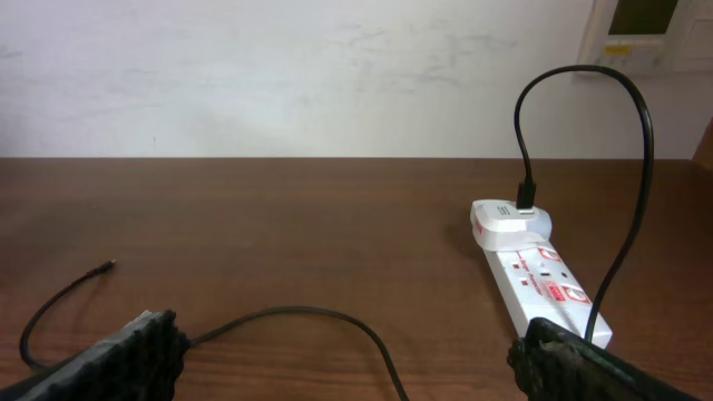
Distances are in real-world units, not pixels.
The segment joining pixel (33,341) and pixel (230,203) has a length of 24.8 cm.
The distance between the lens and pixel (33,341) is 29.7 cm.
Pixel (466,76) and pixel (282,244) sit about 38.7 cm from each other.
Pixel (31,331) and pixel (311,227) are 27.3 cm apart.
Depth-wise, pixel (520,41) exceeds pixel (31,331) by 23.3 cm.
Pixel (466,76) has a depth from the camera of 56.5 cm.
